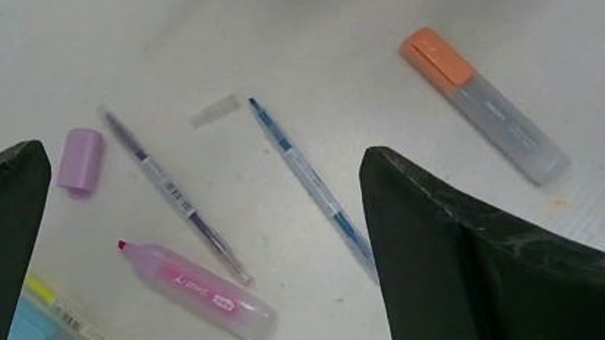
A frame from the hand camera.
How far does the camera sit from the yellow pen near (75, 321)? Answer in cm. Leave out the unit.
34.9
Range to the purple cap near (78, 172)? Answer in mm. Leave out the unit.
370
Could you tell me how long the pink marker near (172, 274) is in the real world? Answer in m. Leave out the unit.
0.105
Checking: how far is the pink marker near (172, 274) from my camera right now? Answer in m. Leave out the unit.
0.342
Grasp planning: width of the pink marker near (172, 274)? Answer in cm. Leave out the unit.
2.5
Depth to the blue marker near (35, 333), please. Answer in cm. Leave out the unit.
34.2
